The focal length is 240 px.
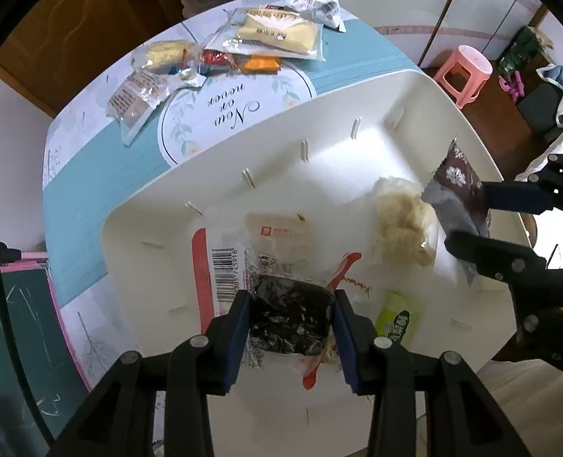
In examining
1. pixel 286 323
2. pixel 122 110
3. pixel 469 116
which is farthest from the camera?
pixel 469 116

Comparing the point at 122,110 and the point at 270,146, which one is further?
the point at 122,110

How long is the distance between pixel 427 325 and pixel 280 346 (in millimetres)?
182

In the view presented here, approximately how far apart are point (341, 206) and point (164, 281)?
0.612 ft

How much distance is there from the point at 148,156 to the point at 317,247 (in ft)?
0.760

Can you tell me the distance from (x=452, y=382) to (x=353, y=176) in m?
0.212

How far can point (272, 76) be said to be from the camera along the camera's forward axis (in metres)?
0.267

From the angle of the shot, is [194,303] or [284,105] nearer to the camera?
[194,303]

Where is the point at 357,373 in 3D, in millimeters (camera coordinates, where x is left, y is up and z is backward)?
(-24, -46, -63)

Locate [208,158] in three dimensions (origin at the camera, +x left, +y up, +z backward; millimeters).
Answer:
(53, 51, -164)

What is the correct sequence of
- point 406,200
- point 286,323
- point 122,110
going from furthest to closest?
point 122,110
point 406,200
point 286,323

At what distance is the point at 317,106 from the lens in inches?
6.61

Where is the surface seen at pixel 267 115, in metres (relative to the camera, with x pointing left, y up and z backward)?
(0.017, 0.131, -0.255)

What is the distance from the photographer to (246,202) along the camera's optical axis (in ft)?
0.770

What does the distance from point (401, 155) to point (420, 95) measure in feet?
0.243

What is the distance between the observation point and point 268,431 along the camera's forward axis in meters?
0.177

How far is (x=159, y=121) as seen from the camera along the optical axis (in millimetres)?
268

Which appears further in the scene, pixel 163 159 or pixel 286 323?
pixel 163 159

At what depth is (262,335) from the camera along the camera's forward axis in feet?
0.354

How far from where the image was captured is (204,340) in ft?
0.245

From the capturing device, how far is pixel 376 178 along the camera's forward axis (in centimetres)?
23.0

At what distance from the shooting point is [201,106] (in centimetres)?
26.6

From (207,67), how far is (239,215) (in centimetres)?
20.8
